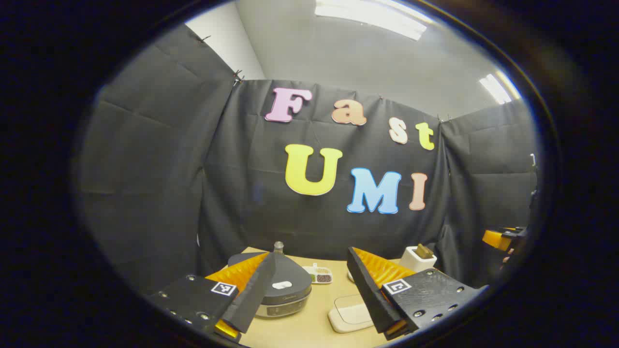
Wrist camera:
pixel (193, 162)–pixel (367, 83) distance (centimeters)	273.6
farther one between pixel (398, 192) and pixel (367, 83)	pixel (367, 83)
larger camera distance pixel (388, 84) or pixel (193, 162)	pixel (388, 84)
line length pixel (331, 194) to pixel (421, 225) (centimeters)	85.1
point-to-point distance pixel (398, 192)–pixel (388, 84) (centimeters)	219.3
